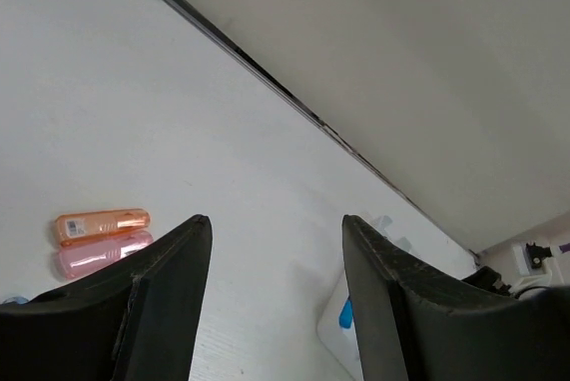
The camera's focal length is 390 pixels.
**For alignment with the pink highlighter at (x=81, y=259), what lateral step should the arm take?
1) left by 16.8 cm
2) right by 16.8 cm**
1

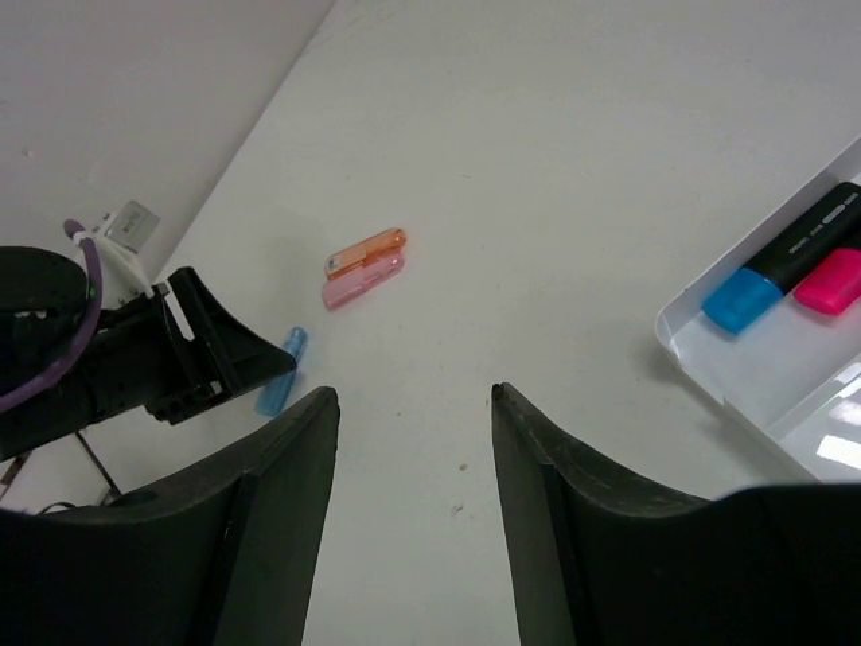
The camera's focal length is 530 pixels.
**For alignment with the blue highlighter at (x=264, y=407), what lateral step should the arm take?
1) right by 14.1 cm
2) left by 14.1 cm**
2

